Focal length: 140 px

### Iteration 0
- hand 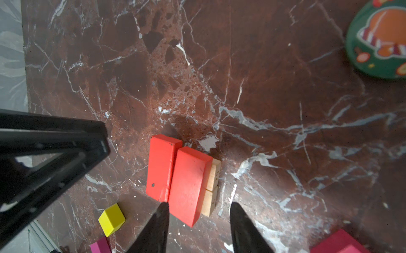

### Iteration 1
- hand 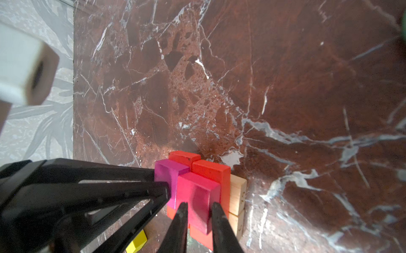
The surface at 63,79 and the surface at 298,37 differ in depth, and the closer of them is the surface at 298,37.
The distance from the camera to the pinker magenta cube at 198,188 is 3.9 inches.
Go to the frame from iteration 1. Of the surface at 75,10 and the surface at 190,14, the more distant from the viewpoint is the surface at 75,10.

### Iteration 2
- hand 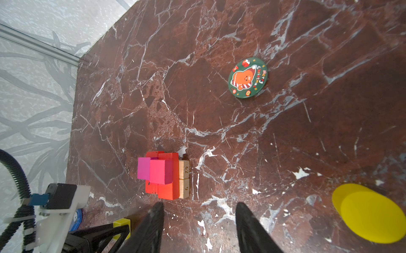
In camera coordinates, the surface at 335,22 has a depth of 5.6 inches.

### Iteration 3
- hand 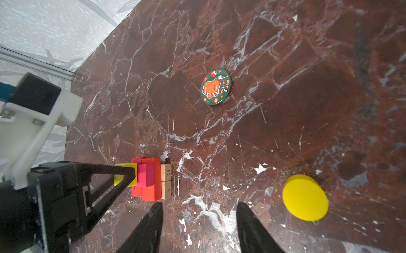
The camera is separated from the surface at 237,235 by 6.7 inches.
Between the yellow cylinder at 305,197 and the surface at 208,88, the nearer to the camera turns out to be the yellow cylinder at 305,197.
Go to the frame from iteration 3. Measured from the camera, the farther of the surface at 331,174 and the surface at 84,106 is the surface at 84,106.
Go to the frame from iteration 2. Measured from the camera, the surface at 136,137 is 12.0 inches away.
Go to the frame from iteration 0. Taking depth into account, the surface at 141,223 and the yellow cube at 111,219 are 1.8 inches apart.
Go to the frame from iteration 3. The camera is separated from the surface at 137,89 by 12.7 inches.
